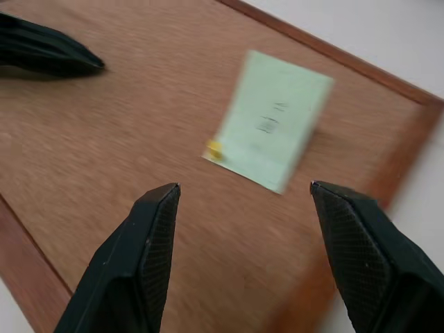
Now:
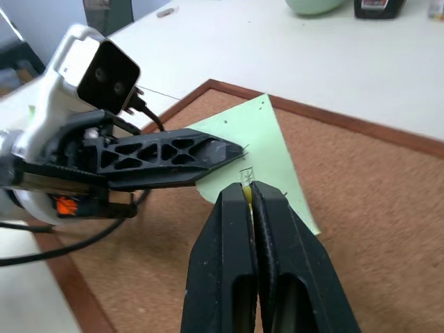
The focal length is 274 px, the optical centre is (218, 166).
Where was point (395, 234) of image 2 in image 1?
hidden
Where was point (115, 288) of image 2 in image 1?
out of view
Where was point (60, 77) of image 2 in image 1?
out of view
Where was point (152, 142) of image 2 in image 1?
moved
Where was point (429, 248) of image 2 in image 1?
hidden
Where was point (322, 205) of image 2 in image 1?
[225, 77]
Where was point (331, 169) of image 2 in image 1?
[241, 53]
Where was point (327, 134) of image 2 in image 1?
[247, 26]
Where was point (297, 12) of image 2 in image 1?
out of view
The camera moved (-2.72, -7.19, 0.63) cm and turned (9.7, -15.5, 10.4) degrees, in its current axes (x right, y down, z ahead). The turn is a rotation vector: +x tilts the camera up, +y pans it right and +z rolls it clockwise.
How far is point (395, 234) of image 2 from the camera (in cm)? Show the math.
Same point in image 1: hidden, so can't triangulate
Estimated depth: about 18.7 cm
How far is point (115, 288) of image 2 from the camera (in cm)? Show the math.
Same point in image 1: out of view, so can't triangulate
Estimated depth: about 21.4 cm
